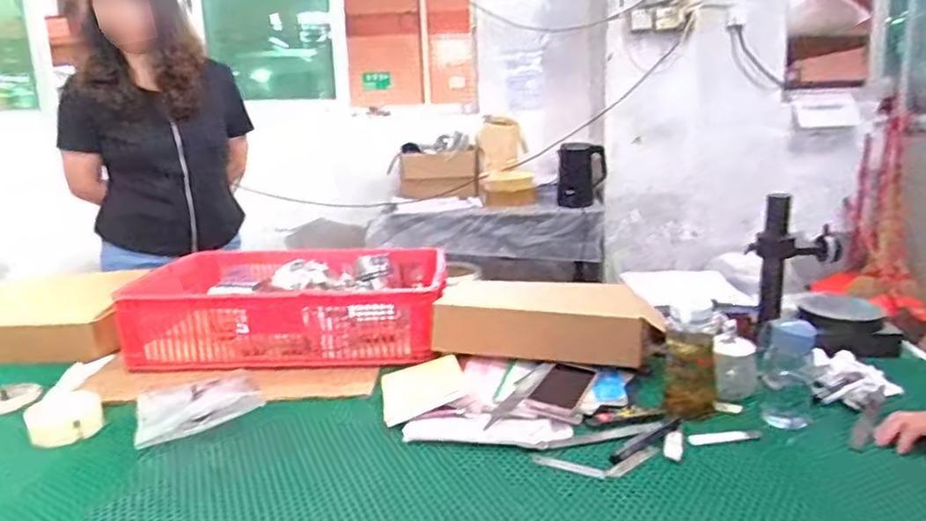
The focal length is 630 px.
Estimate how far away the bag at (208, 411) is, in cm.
97.3
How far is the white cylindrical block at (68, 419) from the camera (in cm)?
97.3
